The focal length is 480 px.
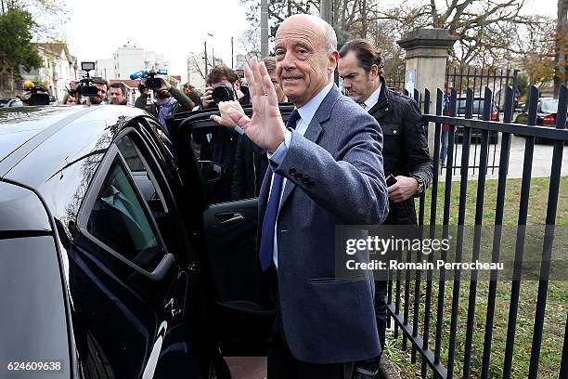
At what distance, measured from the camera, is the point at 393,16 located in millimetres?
22688

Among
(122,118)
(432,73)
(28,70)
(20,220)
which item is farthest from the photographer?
(28,70)

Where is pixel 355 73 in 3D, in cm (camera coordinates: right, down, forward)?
(42, -68, 284)

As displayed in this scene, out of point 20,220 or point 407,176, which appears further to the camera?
point 407,176

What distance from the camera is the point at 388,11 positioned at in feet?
77.9

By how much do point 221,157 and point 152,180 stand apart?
2.64ft

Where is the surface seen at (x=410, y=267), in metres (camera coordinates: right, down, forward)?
(0.80, 0.49, 3.04)

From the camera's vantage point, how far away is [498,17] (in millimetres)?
22344

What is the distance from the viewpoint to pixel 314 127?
169 centimetres

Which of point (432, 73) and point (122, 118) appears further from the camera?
point (432, 73)

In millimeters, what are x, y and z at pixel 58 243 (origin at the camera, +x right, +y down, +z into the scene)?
(-544, 131, 1168)

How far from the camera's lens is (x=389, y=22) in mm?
24859

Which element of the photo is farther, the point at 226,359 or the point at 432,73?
the point at 432,73

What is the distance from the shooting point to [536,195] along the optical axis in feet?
25.8

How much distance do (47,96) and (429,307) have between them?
4.97 m

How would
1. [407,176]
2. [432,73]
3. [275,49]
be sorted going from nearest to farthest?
1. [275,49]
2. [407,176]
3. [432,73]

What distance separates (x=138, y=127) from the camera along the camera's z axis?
2254mm

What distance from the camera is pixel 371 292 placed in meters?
1.82

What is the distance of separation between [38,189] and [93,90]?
4.04m

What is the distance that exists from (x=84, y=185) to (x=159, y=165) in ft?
3.29

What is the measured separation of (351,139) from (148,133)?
1.24 metres

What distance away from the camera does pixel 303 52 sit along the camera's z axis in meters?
1.69

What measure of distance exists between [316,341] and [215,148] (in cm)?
161
